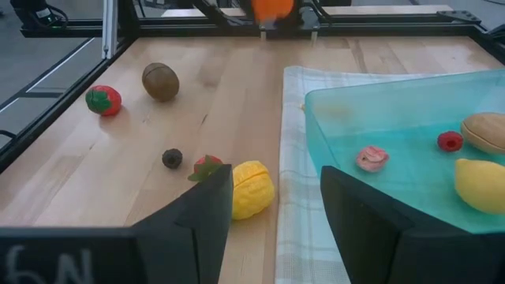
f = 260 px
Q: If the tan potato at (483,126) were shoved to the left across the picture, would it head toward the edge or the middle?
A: The middle.
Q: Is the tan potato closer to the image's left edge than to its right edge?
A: No.
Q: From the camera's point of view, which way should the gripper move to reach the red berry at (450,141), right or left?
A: Right.
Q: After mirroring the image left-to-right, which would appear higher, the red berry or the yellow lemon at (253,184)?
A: The red berry.
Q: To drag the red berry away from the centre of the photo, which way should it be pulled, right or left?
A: Right.
